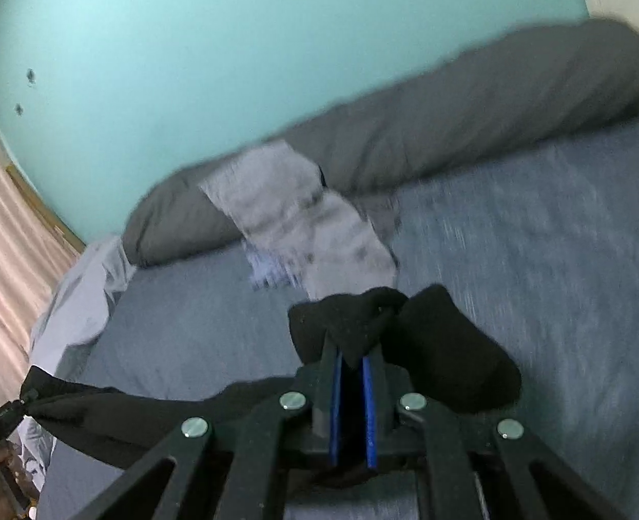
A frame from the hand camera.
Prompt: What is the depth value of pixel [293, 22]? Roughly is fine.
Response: 750 mm

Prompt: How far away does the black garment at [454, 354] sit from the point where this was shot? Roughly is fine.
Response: 135 mm

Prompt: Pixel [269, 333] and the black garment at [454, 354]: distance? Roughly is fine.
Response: 475 mm

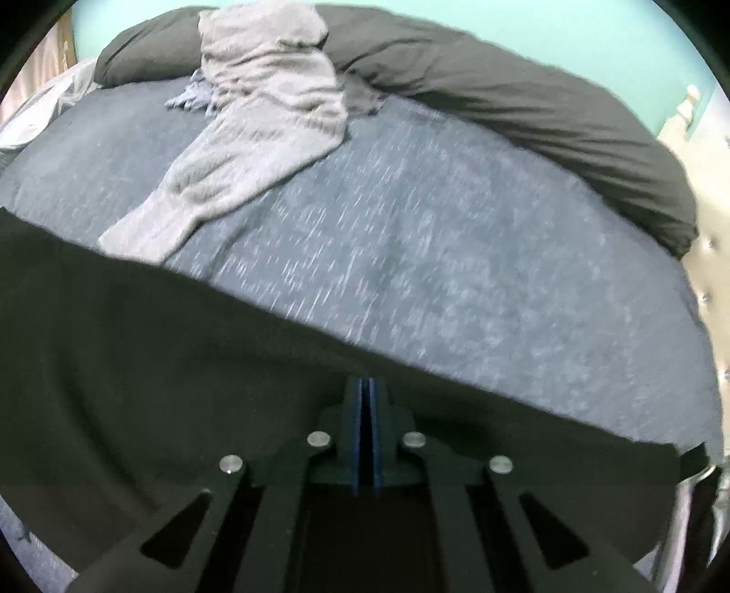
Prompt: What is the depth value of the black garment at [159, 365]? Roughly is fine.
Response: 110 mm

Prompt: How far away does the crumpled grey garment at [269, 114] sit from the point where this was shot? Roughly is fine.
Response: 264 mm

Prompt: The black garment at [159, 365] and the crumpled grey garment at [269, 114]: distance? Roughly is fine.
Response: 309 mm

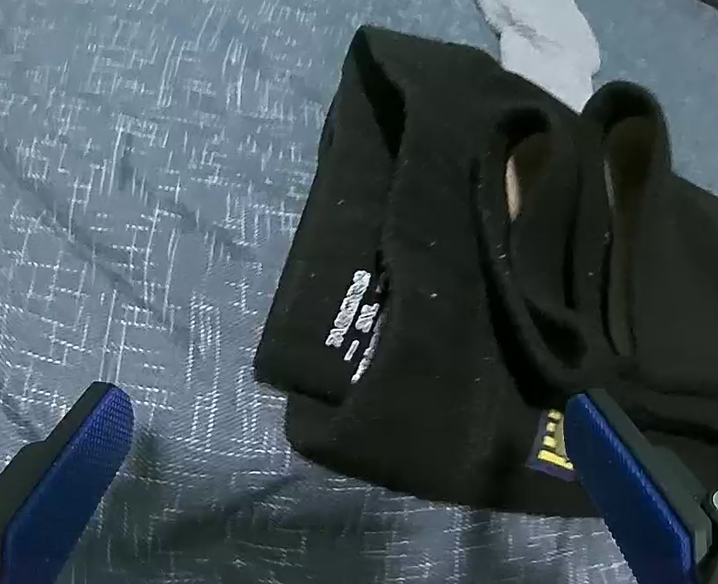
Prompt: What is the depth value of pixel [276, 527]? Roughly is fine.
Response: 150 mm

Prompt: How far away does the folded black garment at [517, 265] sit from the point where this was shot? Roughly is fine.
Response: 173 mm

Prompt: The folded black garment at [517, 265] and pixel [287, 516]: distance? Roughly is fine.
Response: 110 mm

